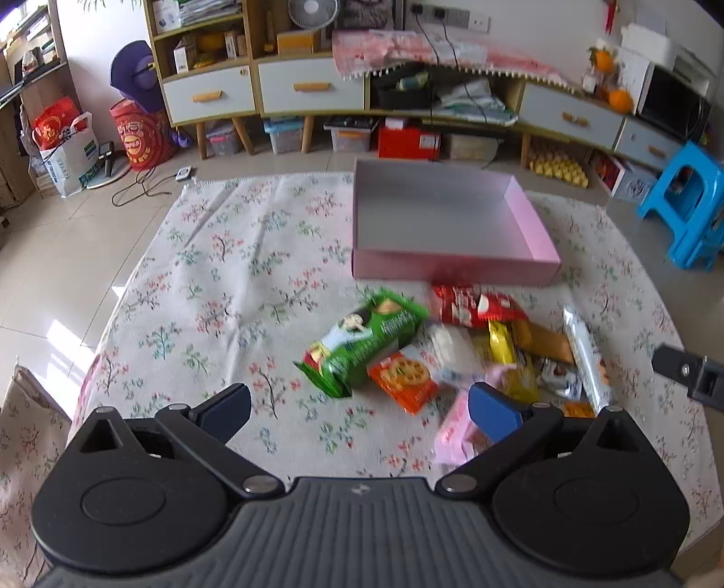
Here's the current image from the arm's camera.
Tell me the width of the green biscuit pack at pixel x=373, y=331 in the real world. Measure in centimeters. 4.8 cm
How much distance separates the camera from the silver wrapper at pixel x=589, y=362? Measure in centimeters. 28.4 cm
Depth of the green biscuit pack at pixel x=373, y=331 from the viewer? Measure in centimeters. 28.0 cm
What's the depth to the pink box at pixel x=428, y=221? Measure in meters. 0.439 m
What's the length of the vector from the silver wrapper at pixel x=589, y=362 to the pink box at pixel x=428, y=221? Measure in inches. 10.7 in
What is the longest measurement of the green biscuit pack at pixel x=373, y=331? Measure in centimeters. 11.5 cm
